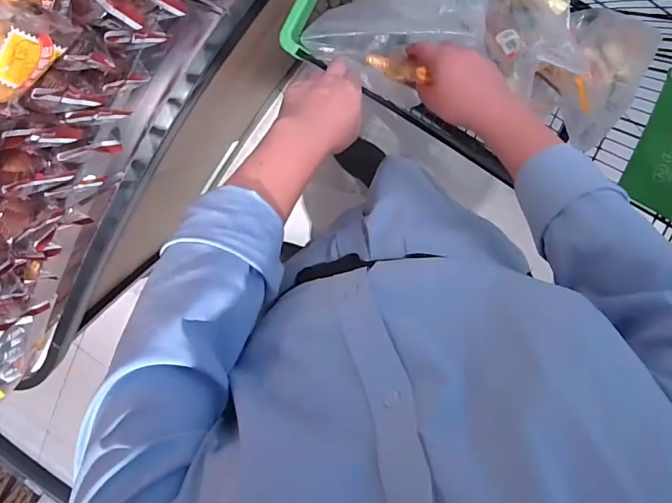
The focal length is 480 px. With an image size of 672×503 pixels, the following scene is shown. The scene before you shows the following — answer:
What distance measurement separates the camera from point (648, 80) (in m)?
0.715

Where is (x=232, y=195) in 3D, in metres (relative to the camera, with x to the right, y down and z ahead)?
(-0.084, -0.045, 0.380)

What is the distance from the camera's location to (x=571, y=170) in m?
0.371

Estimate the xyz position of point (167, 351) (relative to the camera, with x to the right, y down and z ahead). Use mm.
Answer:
(-111, 65, 296)

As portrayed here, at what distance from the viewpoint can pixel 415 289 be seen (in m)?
0.317

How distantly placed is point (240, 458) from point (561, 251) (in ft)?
0.979

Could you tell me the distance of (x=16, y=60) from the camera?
0.916 ft

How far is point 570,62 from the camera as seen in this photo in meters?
0.651

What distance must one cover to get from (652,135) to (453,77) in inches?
20.52

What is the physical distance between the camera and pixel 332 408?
289mm

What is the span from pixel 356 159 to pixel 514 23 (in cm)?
69.5

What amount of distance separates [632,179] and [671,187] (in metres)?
0.087

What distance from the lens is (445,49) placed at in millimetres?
475

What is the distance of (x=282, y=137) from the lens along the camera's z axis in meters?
0.444

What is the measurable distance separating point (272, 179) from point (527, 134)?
0.804ft

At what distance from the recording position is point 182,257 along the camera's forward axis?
0.349m

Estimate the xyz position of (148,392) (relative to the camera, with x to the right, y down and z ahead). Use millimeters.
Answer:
(-120, 89, 281)
